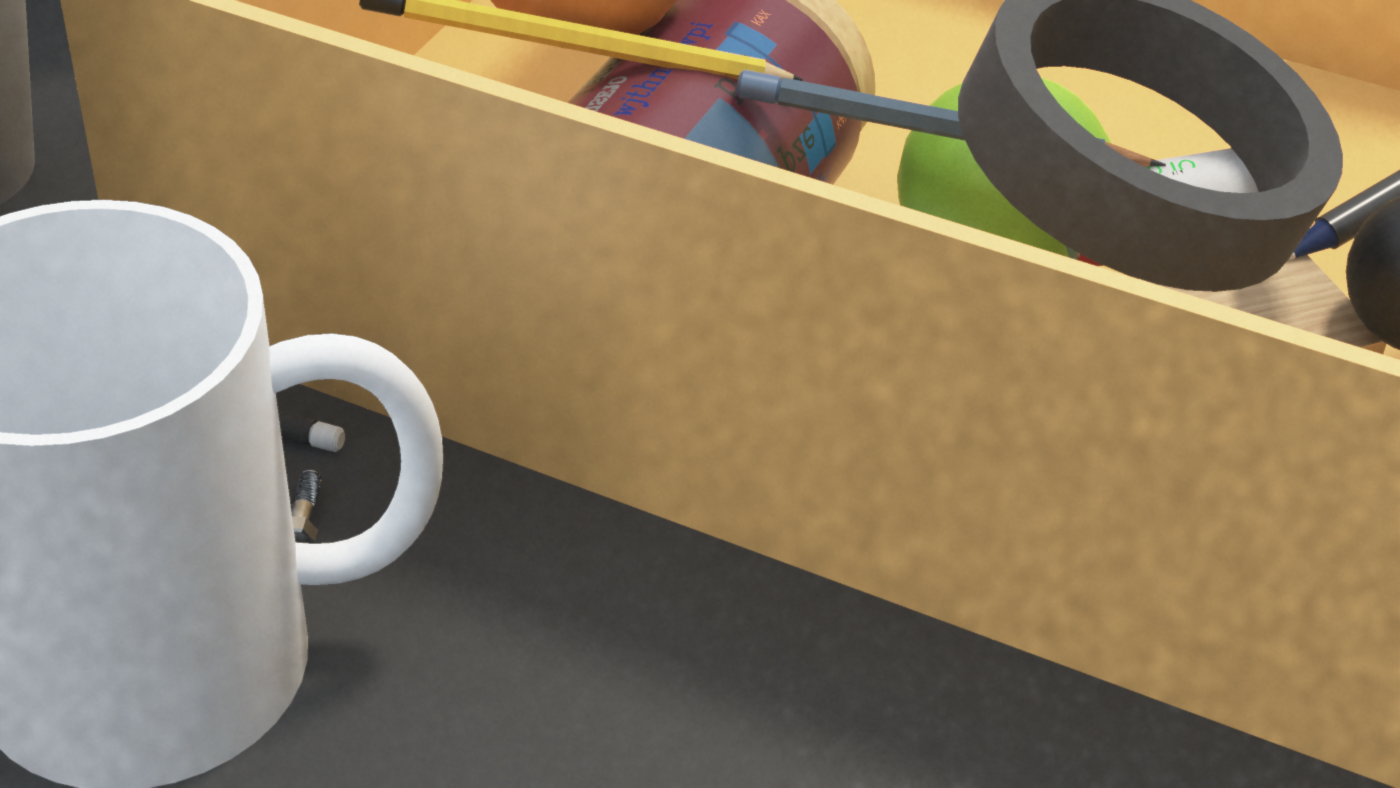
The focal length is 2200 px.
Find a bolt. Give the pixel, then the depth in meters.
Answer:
(305, 506), 0.575 meters

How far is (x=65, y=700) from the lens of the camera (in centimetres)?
49.3

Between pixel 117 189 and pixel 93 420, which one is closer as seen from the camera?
pixel 93 420

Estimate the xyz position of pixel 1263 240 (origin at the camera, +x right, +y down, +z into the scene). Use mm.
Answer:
(136, -37, 529)

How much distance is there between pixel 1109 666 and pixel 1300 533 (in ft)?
0.237

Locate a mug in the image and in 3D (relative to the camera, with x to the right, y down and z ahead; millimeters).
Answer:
[162, 500], at (-113, 22, 460)

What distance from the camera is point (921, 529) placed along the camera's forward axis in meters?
0.545

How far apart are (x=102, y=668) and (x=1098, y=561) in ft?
0.760

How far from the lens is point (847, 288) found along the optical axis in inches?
19.99

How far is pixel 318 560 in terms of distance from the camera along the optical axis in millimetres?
530

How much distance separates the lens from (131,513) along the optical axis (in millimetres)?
458

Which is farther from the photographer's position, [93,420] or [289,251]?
[289,251]

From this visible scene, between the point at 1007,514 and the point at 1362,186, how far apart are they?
241 mm

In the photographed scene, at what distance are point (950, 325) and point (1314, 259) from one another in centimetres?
21.8

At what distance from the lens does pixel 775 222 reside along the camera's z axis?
0.505 meters

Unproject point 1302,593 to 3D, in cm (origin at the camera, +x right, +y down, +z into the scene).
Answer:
(13.8, 4.6, 50.2)

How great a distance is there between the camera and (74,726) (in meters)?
0.499

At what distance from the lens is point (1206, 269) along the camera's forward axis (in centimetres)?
53.0
